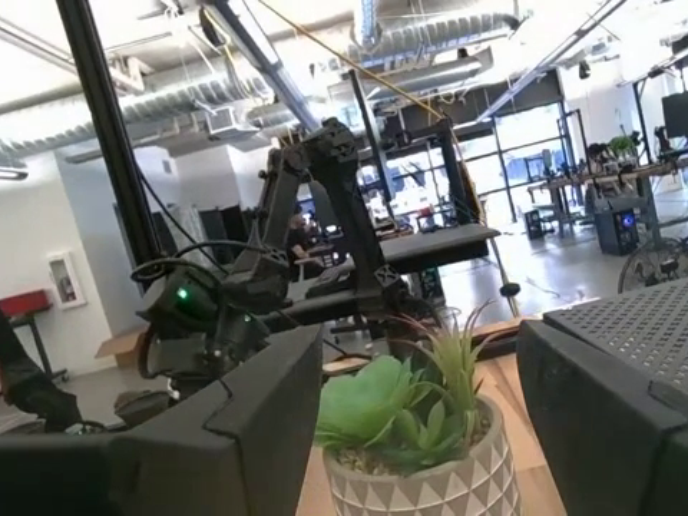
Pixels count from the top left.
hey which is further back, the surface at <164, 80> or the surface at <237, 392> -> surface at <164, 80>
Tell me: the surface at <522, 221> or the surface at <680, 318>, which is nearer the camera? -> surface at <680, 318>
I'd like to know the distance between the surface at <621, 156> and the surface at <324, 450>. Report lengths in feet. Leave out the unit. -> 17.4
